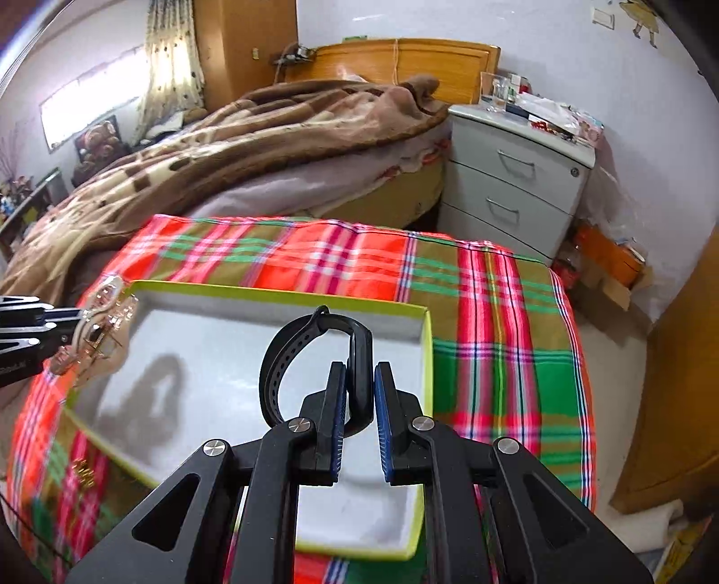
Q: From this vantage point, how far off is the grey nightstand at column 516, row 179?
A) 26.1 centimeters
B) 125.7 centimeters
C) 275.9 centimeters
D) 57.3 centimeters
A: D
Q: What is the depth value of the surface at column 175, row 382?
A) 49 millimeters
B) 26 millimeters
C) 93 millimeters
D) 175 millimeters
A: D
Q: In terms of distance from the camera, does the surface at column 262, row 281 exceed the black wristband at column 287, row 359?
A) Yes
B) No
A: A
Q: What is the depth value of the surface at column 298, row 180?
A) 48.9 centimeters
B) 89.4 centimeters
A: A
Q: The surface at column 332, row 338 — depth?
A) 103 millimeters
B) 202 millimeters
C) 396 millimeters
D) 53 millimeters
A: B
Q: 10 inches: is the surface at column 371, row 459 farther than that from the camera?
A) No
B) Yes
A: A
